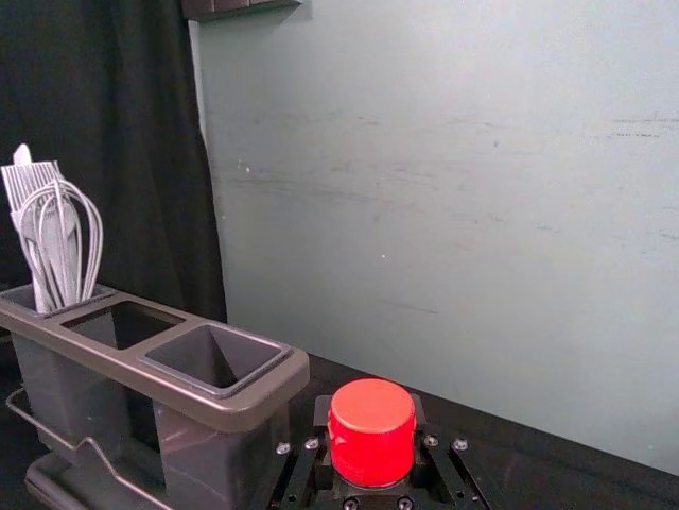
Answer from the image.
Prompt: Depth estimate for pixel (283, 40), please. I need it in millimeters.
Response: 755 millimeters.

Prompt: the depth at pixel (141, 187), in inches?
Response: 34.1 inches.

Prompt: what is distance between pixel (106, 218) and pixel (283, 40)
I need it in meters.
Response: 0.499 meters.

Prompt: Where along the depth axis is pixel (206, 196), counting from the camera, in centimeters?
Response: 93.2 centimeters.

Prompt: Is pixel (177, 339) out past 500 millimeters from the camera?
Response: No.

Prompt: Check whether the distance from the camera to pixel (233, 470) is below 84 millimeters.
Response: No.

